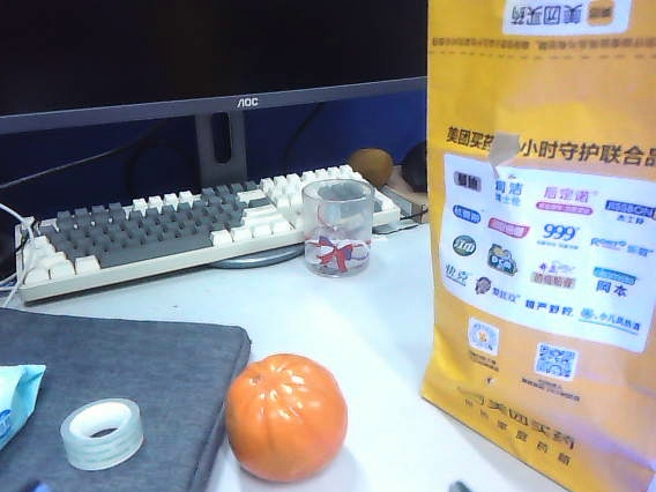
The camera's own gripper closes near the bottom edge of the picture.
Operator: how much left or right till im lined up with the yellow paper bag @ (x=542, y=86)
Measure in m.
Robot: 0.12 to the right
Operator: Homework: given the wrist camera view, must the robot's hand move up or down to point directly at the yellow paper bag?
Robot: up
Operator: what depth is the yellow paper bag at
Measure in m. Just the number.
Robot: 0.23
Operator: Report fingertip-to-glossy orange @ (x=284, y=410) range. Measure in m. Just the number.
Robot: 0.21
